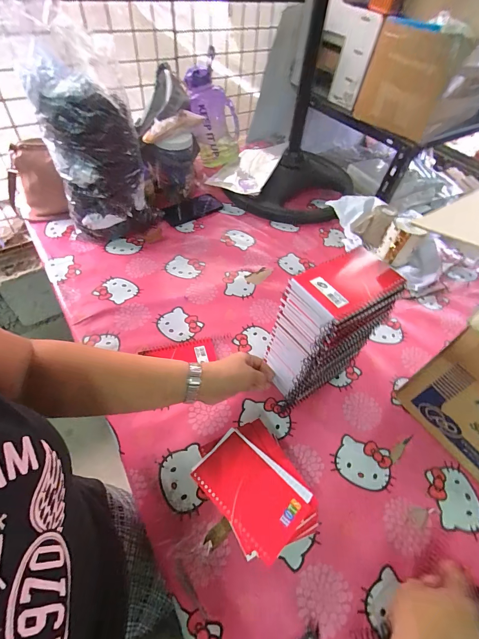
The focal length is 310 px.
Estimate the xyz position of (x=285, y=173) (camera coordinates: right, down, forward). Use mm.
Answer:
(135, -430, 913)

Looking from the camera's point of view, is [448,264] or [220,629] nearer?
[220,629]

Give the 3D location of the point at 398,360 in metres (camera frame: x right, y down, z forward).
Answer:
(0.301, 0.078, 0.591)

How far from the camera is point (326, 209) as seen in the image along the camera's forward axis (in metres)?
0.85

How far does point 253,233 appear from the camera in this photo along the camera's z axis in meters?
0.81

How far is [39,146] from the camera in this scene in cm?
67.8

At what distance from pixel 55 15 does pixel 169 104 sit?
0.987ft

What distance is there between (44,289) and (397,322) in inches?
40.60

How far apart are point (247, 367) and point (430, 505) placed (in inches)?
12.63

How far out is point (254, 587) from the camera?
1.214ft

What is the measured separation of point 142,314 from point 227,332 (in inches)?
6.76

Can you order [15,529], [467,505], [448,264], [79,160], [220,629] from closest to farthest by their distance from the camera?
[15,529] < [220,629] < [467,505] < [79,160] < [448,264]

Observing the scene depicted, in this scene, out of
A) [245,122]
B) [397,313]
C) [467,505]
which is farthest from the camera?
[245,122]

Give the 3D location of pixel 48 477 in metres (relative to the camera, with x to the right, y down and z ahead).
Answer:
(-0.141, 0.117, 0.230)

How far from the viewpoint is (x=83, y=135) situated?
1.822 ft

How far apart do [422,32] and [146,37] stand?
0.68 metres

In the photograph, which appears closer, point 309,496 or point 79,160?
point 309,496

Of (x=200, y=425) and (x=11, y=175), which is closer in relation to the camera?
(x=200, y=425)

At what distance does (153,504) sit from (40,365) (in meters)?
0.23

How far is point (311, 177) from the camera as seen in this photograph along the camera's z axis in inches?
35.84

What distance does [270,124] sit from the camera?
44.72 inches

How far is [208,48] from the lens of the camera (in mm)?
841

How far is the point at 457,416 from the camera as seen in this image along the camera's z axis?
1.452 ft
